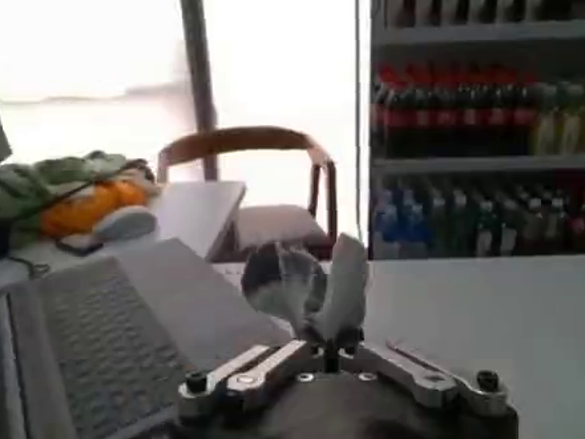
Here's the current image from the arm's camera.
the spot at pixel (134, 23) or the spot at pixel (184, 374) nearer to camera
Answer: spot at pixel (184, 374)
How far back from the spot at pixel (198, 337) is the spot at pixel (201, 9) along the optical axis? (Unit: feet)
Answer: 4.3
If I'm looking through this camera, how far away is the spot at pixel (434, 153)? (Unit: feet)
Answer: 4.3
ok so the spot at pixel (137, 76) and the spot at pixel (47, 209), which one is further away from the camera in this shot
Answer: spot at pixel (137, 76)
